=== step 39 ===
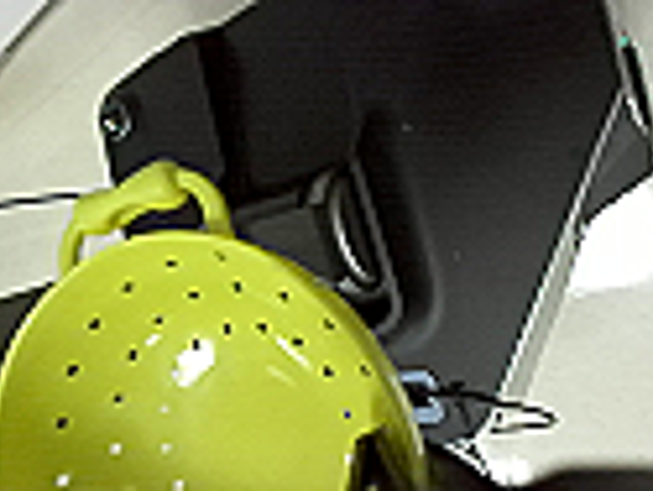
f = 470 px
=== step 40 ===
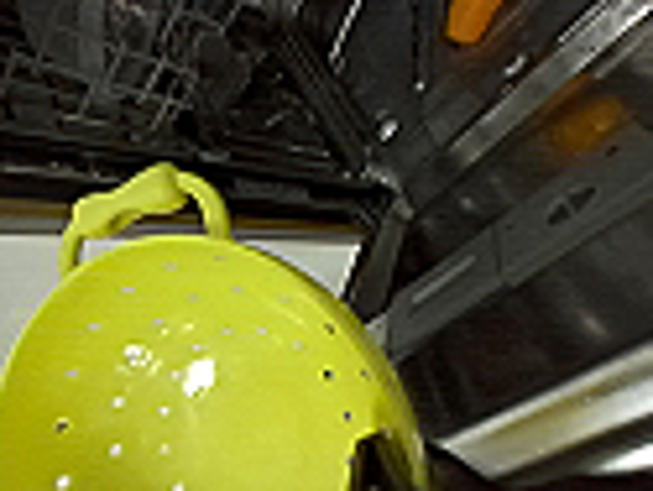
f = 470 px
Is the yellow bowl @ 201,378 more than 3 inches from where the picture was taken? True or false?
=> true
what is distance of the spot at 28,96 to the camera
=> 16 inches from the camera.
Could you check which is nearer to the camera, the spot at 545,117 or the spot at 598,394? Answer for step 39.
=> Going with the spot at 545,117.
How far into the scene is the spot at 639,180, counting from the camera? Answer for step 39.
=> Roughly 17 inches.
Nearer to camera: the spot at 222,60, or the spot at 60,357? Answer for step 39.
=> I'd say the spot at 60,357.
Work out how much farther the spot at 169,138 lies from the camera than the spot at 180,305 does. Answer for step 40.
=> I'd say 12 inches.
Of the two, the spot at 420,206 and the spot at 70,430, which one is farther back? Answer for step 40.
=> It's the spot at 420,206.
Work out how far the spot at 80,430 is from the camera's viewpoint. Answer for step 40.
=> 7 inches or so.
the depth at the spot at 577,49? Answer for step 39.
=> Roughly 15 inches.
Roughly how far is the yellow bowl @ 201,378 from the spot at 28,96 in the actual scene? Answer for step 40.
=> The distance is about 14 inches.
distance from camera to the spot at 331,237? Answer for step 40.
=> 23 inches or so.
